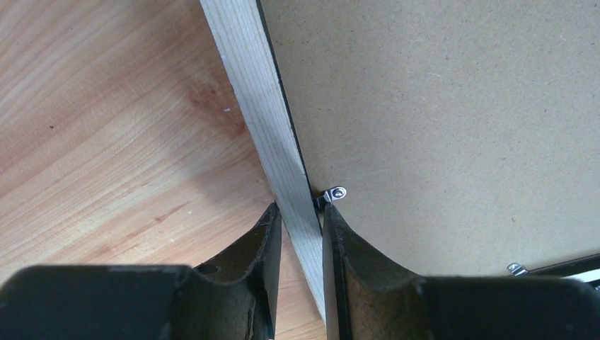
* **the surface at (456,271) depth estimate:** 0.205 metres.
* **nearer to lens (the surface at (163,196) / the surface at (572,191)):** The surface at (163,196).
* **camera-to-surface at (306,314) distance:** 0.226 metres.
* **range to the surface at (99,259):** 0.163 metres.
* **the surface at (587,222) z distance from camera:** 0.190 metres.
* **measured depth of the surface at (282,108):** 0.115 metres.
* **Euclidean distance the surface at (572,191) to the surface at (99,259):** 0.266 metres.
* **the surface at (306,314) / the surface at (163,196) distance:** 0.142 metres.
